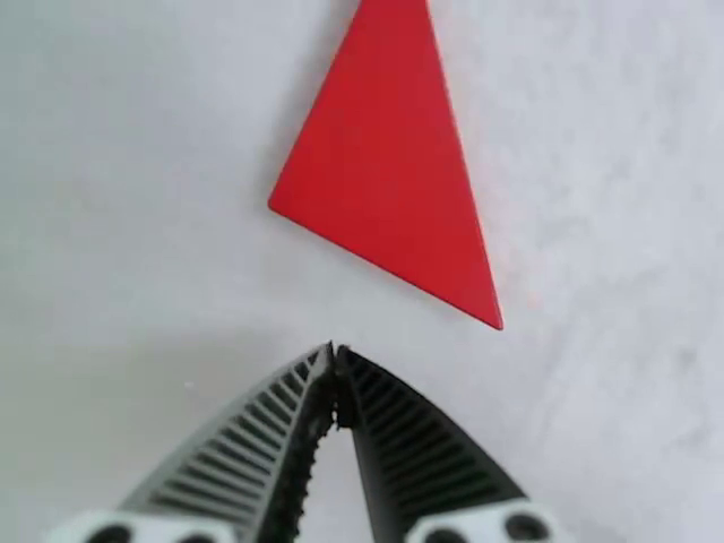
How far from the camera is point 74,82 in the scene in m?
0.12

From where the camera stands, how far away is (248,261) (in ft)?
0.46

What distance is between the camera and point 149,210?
5.27 inches

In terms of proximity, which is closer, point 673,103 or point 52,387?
point 673,103

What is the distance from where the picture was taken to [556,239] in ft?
0.45

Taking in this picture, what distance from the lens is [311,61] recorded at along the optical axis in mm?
118

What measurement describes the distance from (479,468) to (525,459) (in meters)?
0.10

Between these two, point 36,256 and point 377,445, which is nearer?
point 377,445

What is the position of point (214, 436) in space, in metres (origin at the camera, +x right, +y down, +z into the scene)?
(-0.027, 0.030, 0.094)

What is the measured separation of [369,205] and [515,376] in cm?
7.1

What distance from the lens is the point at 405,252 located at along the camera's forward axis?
0.451 ft

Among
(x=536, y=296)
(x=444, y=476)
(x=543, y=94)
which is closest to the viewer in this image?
(x=444, y=476)

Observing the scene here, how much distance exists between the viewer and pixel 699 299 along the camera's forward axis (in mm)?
145

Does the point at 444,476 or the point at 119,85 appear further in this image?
the point at 119,85

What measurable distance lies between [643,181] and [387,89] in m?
0.07

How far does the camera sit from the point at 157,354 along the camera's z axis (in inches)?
6.04

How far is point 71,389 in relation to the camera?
0.16 m

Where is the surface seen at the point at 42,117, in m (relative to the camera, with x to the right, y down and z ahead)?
(-0.077, -0.037, 0.123)

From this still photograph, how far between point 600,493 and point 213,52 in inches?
7.21

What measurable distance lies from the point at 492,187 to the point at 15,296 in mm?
136

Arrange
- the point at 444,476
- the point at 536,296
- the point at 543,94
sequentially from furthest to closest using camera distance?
the point at 536,296 > the point at 543,94 > the point at 444,476

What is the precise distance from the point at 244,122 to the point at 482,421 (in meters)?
0.12

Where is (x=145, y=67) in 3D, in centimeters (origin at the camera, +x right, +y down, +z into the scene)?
(-5.0, -4.7, 11.9)
